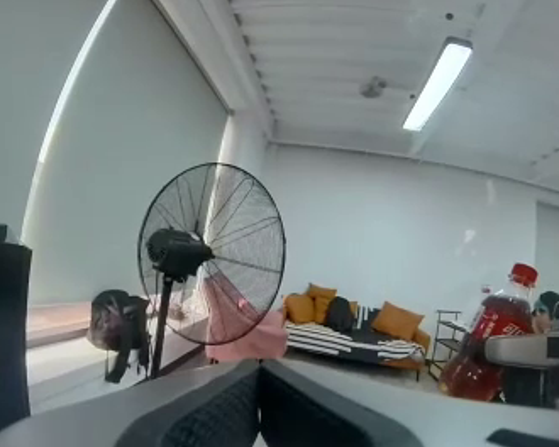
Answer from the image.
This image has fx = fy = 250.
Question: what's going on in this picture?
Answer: it's a bright room with white walls, a big black fan, a sofa with orange cushions at the back, a backpack by the window, and a bottle of dark soda on the right, with a dark gripper at the bottom edge.

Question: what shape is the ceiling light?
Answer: it's a long, thin rectangle.

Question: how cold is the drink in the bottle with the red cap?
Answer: i can't tell how cold it is from a photo.

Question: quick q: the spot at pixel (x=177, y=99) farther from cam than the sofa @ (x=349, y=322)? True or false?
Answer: false

